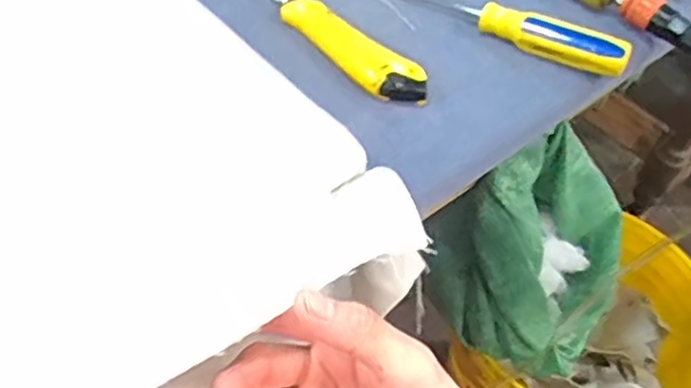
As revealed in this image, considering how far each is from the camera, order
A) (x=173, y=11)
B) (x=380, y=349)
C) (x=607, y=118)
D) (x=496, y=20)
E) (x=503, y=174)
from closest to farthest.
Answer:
(x=380, y=349), (x=173, y=11), (x=496, y=20), (x=503, y=174), (x=607, y=118)

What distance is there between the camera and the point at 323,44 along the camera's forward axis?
0.52 m

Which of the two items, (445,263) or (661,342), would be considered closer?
(445,263)

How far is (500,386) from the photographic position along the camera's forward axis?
86.1 centimetres

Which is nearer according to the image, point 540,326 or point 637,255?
point 540,326

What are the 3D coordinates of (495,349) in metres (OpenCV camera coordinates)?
(0.163, 0.168, 0.753)

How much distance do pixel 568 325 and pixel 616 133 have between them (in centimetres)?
80.6

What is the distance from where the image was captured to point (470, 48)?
53.5 cm

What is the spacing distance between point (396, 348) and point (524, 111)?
253 mm

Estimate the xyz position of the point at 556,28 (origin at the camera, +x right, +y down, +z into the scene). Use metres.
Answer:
(0.156, -0.123, 0.511)

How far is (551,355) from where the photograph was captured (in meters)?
0.78

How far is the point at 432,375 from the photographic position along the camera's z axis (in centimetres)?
32.6

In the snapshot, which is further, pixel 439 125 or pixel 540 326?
pixel 540 326

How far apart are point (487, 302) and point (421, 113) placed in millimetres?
279

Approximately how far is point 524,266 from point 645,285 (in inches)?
17.69

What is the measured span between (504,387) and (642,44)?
0.46m

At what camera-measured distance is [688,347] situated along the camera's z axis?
934mm

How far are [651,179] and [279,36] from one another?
114.0cm

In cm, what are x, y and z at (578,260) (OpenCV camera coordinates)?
(23.8, 6.8, 70.7)

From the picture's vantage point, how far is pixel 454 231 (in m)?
0.67

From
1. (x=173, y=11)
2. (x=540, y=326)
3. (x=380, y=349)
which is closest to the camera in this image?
(x=380, y=349)

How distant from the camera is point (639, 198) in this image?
148.3cm

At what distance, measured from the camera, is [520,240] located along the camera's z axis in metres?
0.63
